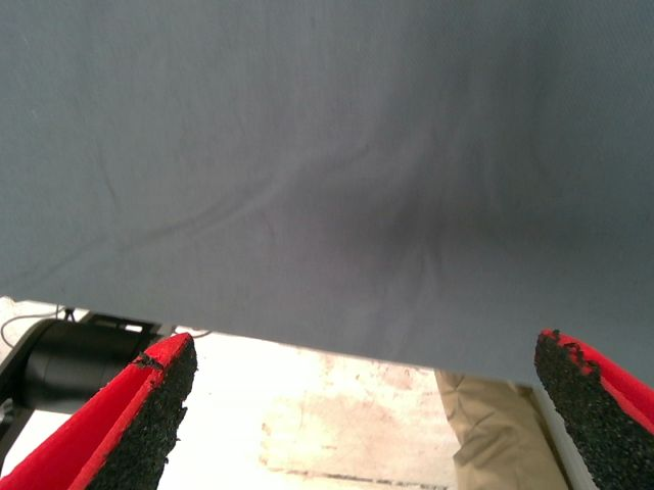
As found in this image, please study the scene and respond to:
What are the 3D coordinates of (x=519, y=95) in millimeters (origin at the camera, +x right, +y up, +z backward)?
(75, 58, -157)

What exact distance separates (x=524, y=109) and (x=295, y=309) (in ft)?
0.515

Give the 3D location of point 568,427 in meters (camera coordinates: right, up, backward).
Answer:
(0.051, -0.041, -0.085)

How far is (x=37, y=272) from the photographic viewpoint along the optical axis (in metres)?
0.226

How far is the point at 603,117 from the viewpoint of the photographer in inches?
6.33

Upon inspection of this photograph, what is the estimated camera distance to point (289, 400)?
6.298 feet

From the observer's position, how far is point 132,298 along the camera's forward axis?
234mm

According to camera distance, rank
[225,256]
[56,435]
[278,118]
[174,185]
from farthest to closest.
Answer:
[225,256] → [174,185] → [278,118] → [56,435]

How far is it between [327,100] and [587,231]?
0.465 ft

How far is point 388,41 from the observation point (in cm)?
14.9

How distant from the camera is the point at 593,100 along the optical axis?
6.18 inches

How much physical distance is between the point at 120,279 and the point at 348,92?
16.7 centimetres

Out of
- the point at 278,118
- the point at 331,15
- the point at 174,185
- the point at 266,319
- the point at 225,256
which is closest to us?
the point at 331,15

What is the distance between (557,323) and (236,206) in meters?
0.194

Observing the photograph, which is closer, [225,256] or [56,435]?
[56,435]

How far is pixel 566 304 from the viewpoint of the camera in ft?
0.723

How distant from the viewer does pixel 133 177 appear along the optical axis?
0.187 m

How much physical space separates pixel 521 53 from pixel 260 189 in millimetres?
124

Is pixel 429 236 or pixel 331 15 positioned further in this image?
pixel 429 236

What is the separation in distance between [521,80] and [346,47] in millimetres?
70

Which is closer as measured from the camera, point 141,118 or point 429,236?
point 141,118

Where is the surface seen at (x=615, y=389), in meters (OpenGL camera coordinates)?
(0.052, -0.028, -0.072)

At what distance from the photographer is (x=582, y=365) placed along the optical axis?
7.9 centimetres
